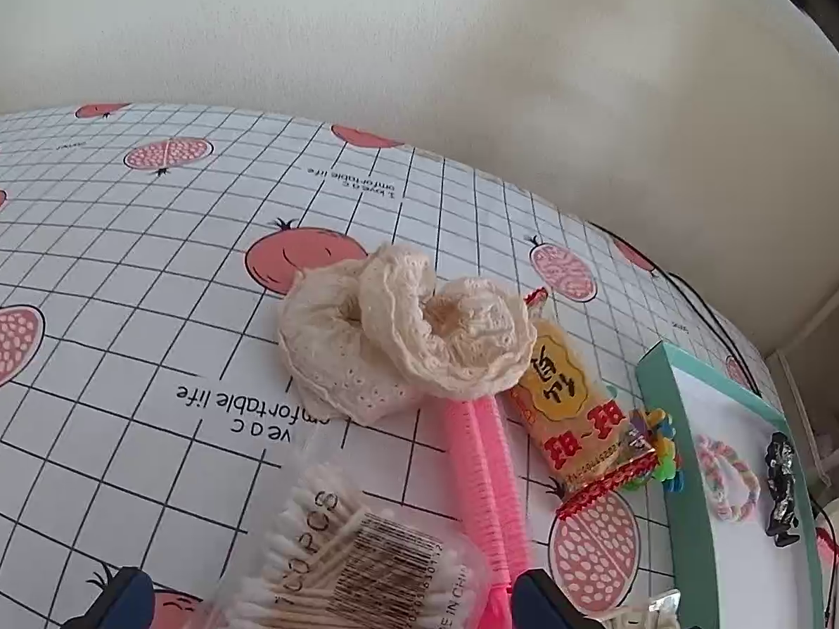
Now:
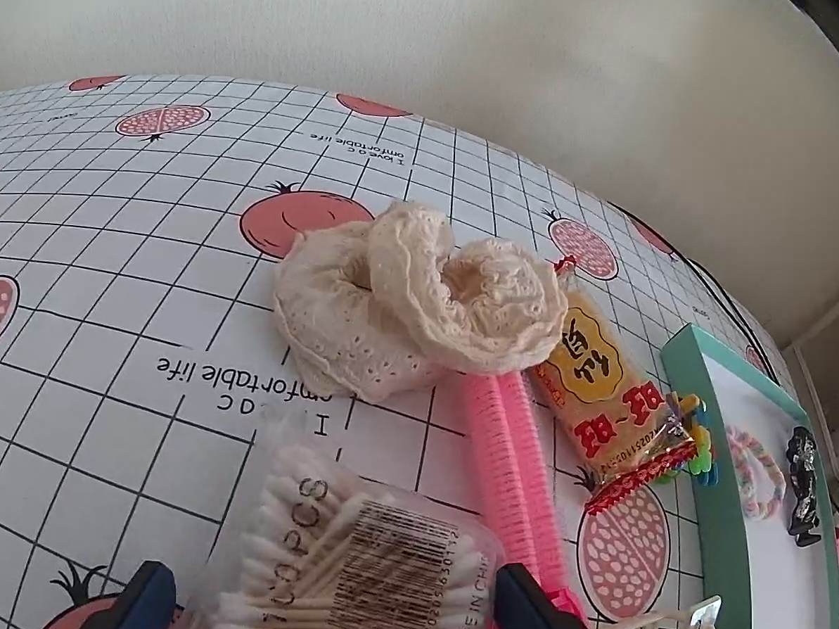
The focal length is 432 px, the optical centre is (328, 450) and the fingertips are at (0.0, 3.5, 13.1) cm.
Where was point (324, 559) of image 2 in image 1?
[331, 558]
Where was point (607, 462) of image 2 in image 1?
[574, 473]
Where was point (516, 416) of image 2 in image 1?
[489, 434]
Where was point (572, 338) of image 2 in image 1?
[541, 363]
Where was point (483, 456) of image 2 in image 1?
[460, 469]
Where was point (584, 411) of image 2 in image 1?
[552, 428]
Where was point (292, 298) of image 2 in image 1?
[294, 335]
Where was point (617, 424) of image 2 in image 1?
[582, 439]
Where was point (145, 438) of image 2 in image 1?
[168, 457]
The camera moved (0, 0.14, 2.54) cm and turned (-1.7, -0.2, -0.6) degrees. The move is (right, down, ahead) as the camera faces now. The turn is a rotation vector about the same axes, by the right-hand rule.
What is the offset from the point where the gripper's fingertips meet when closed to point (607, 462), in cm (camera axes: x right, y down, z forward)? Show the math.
In image 1: (574, 473)
Lens distortion: too large to triangulate
Depth ≈ 14.2 cm
Right of the camera ≈ 10.8 cm
Down from the camera ≈ 0.5 cm
From the fingertips = (right, down, depth) - fingertips = (10.8, 0.5, 14.2) - (0.0, 3.5, 13.1) = (10.8, -3.0, 1.1) cm
Would the fingertips close on that exact spot? no
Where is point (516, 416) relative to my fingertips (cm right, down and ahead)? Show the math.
In image 1: (489, 434)
Lens distortion: too large to triangulate
Depth ≈ 13.8 cm
Right of the camera ≈ 6.5 cm
Down from the camera ≈ -1.2 cm
From the fingertips = (right, down, depth) - fingertips = (6.5, -1.2, 13.8) - (0.0, 3.5, 13.1) = (6.5, -4.7, 0.7) cm
Would the fingertips close on that exact spot? no
